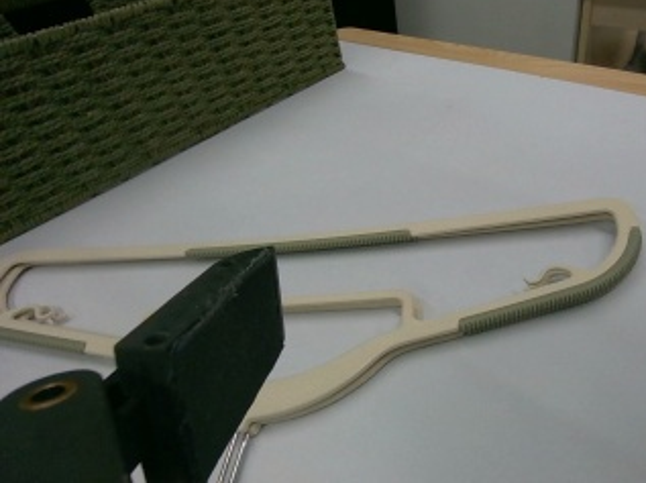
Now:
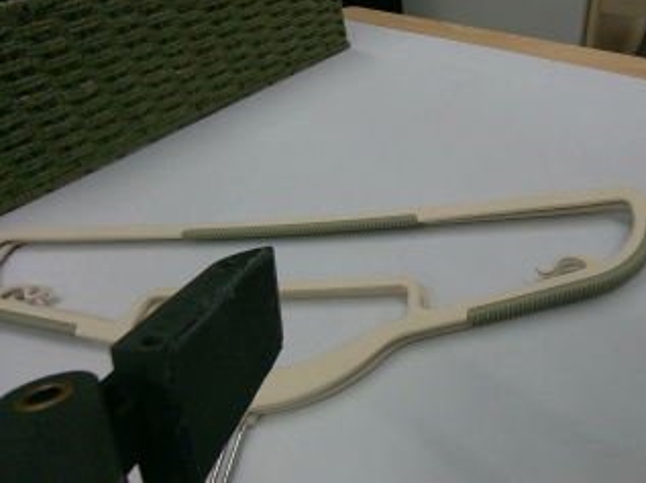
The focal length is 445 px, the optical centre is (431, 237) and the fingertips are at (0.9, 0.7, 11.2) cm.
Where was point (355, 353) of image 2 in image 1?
[352, 364]
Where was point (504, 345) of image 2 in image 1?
[494, 353]
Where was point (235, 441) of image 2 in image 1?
[239, 450]
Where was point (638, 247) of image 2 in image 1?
[621, 256]
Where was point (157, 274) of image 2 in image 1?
[164, 292]
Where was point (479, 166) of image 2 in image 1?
[470, 181]
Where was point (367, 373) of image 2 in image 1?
[363, 383]
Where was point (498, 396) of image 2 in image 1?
[489, 401]
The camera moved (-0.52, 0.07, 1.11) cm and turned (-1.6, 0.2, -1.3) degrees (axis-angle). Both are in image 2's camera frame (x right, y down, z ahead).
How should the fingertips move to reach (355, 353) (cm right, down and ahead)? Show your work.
In image 1: (352, 364)
Lens distortion: small
With the camera's turn undone = (352, 364) rotated by (1.6, -0.2, 1.3) degrees = (348, 349)
Shift in x = 348 - 355 = -7 px, too small to triangulate
Estimated depth ≈ 20.3 cm
Right of the camera = (x - centre x) * depth / focal length = (355 - 431) * 20.3 / 445 = -3.5 cm
Down from the camera = (y - centre y) * depth / focal length = (353 - 237) * 20.3 / 445 = 5.3 cm
From the fingertips = (right, down, depth) - fingertips = (-3.5, 5.3, 20.3) - (0.9, 0.7, 11.2) = (-4.4, 4.6, 9.1) cm
Would closing now pinch that exact spot? no
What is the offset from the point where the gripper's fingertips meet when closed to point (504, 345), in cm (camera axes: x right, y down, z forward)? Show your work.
In image 1: (494, 353)
Lens distortion: small
With the camera's turn undone = (494, 353) rotated by (1.6, -0.2, 1.3) degrees = (490, 341)
Shift in x = 490 - 504 = -14 px
Pixels from centre = 490 - 431 = 59 px
Depth = (focal length * move right - pixels from centre * move ahead) / shift = (445 * (-0.52) - 59 * 1.11) / (-14) = (-231.4 - 65.49) / (-14) = -296.89 / (-14) = 21.2 cm
Right of the camera = (x - centre x) * depth / focal length = (504 - 431) * 21.2 / 445 = 3.5 cm
Down from the camera = (y - centre y) * depth / focal length = (345 - 237) * 21.2 / 445 = 5.1 cm
From the fingertips = (right, down, depth) - fingertips = (3.5, 5.1, 21.2) - (0.9, 0.7, 11.2) = (2.6, 4.4, 10.0) cm
Would closing now pinch that exact spot? no
